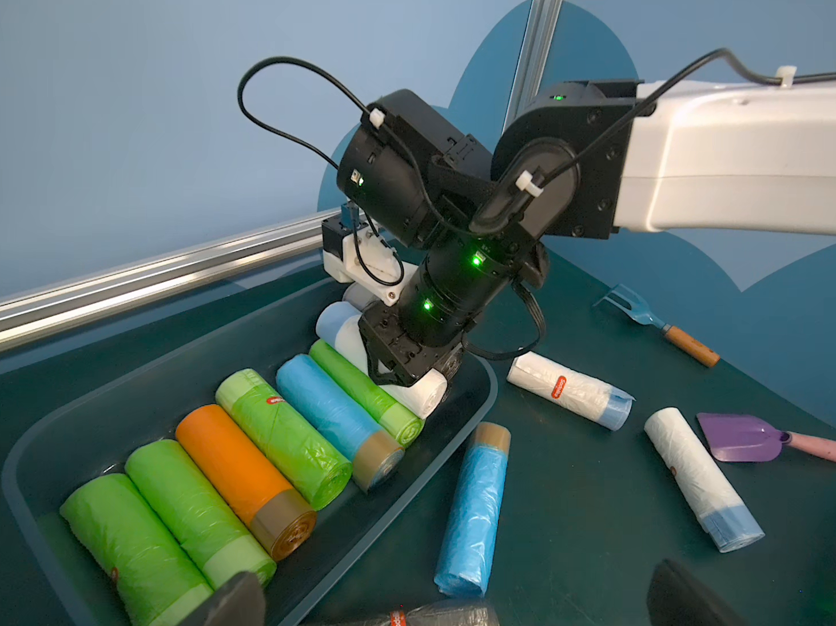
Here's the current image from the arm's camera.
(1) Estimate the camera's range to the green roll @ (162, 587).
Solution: The depth is 25.7 cm.
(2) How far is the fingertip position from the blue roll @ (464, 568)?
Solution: 23.1 cm away.
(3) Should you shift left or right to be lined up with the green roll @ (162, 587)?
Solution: For the green roll @ (162, 587), it's left.
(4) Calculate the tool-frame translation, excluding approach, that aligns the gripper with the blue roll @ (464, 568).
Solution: Move the gripper 1.1 cm right and 18.7 cm down.
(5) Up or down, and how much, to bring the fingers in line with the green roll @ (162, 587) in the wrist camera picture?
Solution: Estimate: 15.7 cm down.
